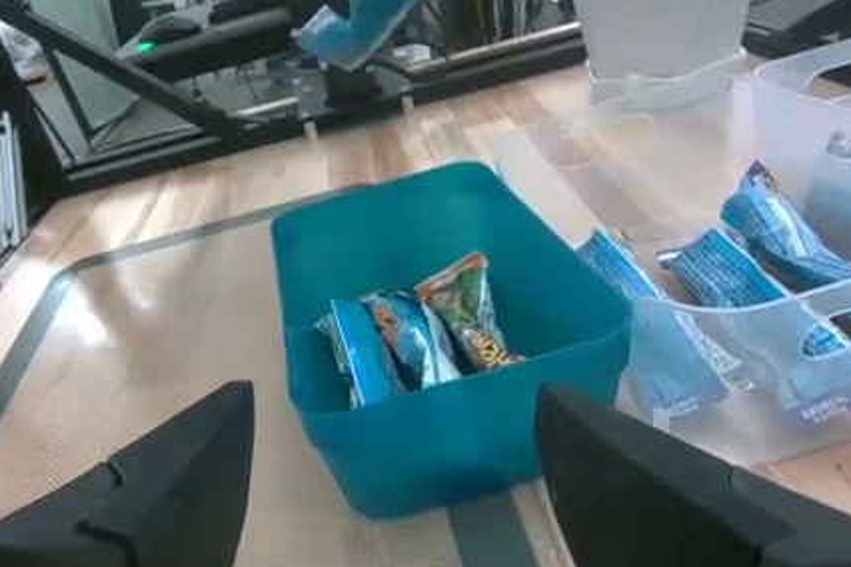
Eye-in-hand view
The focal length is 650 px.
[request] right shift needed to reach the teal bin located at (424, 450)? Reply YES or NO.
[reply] YES
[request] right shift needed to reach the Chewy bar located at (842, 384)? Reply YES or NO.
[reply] YES
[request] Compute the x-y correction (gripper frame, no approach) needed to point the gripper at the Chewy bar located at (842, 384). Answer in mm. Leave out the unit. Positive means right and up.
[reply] 166, -52
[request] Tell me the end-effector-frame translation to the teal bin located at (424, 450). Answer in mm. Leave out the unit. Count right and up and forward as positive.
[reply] 22, -80, 106
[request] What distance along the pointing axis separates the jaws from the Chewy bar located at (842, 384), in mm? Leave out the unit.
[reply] 103
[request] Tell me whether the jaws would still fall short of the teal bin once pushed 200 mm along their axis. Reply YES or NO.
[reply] NO
